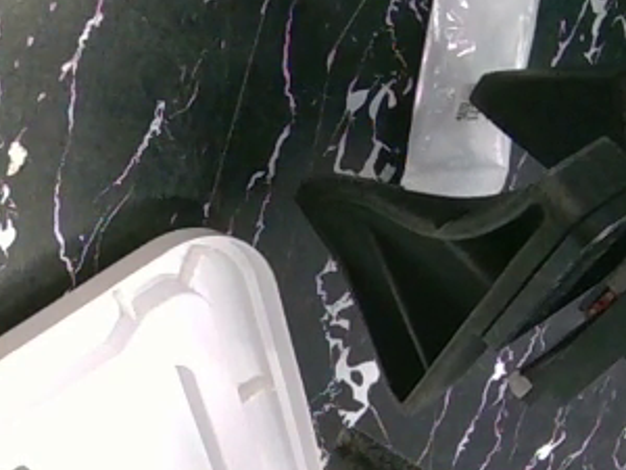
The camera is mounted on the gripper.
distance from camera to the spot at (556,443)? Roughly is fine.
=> That's 49 cm.
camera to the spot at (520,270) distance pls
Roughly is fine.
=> 21 cm or so.
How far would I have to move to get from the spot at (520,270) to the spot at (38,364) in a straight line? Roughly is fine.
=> Around 13 cm.
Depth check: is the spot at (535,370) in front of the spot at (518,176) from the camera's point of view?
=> Yes
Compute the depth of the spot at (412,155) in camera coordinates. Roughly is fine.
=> About 34 cm.
